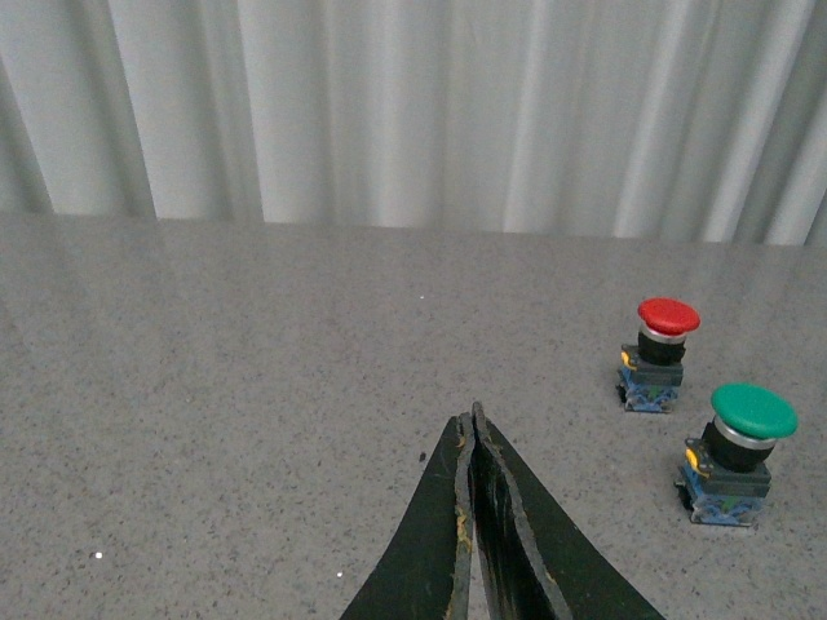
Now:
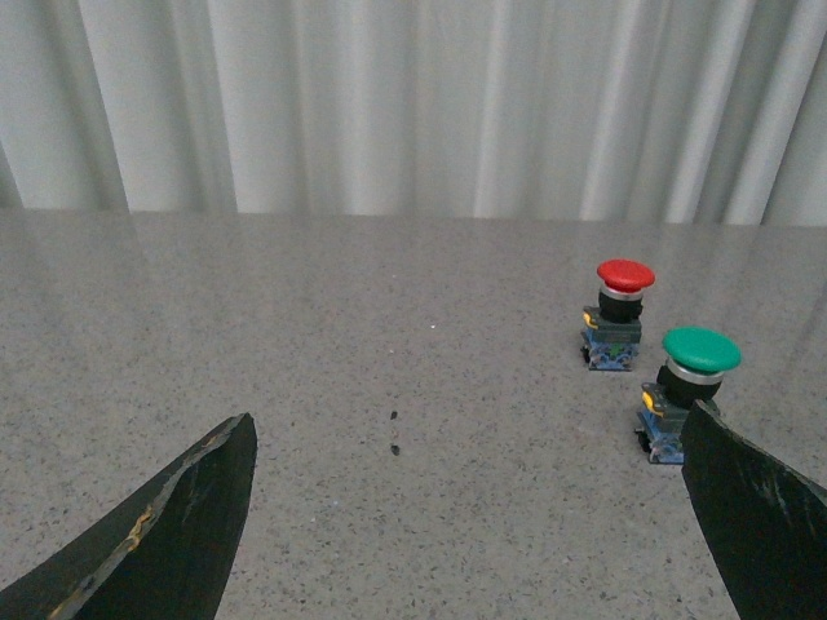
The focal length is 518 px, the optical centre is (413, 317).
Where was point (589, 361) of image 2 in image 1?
[626, 401]
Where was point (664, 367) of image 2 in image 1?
[711, 424]
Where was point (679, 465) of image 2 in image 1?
[722, 527]
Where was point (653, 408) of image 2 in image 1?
[697, 468]
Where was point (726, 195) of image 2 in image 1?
[769, 213]
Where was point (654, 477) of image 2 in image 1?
[696, 539]
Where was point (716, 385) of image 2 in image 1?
[768, 450]
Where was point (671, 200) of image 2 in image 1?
[710, 218]
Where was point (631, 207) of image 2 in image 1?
[667, 223]
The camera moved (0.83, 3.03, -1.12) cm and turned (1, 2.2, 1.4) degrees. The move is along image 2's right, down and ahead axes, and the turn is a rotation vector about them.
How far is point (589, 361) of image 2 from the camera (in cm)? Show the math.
Match in image 1: (626, 401)
Lens distortion: small
Without the rotation = (626, 401) rotated by (-1, -2.2, -1.4) degrees = (606, 404)
Disparity in y = 404 - 361 = 43 px
Pixels from centre = 404 - 317 = 87 px
Depth = (focal length * move down - pixels from centre * move ahead) / disparity = (518 * 3.03 - 87 * (-1.12)) / 43 = (1569.54 - (-97.44)) / 43 = 1666.98 / 43 = 38.8 cm
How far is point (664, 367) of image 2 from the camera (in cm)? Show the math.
Match in image 1: (711, 424)
Lens distortion: small
Without the rotation = (711, 424) rotated by (-1, -2.2, -1.4) degrees = (689, 424)
Disparity in y = 424 - 367 = 57 px
Pixels from centre = 424 - 317 = 107 px
Depth = (focal length * move down - pixels from centre * move ahead) / disparity = (518 * 3.03 - 107 * (-1.12)) / 57 = (1569.54 - (-119.84)) / 57 = 1689.38 / 57 = 29.6 cm
